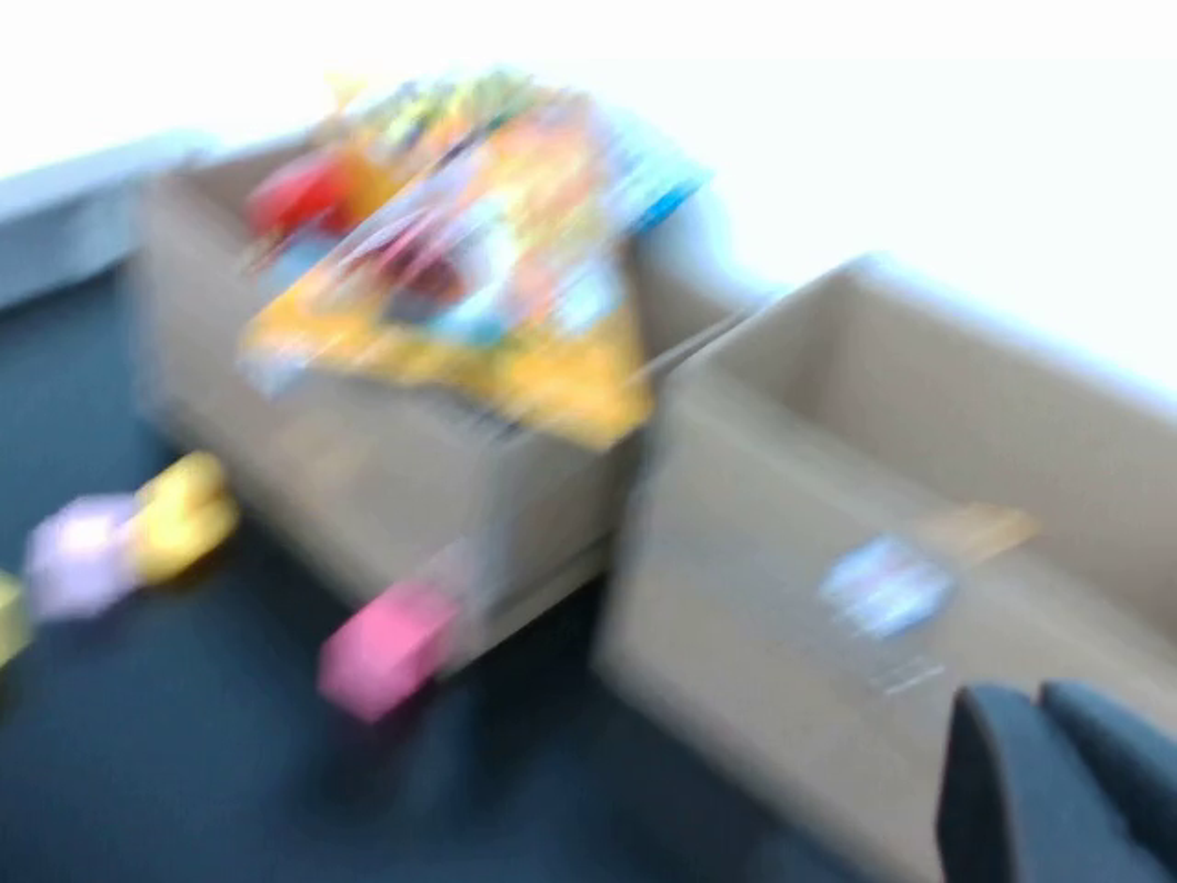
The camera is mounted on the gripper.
How far should the jaws open to grab the yellow rubber duck at (186, 516)?
About 5.1 centimeters

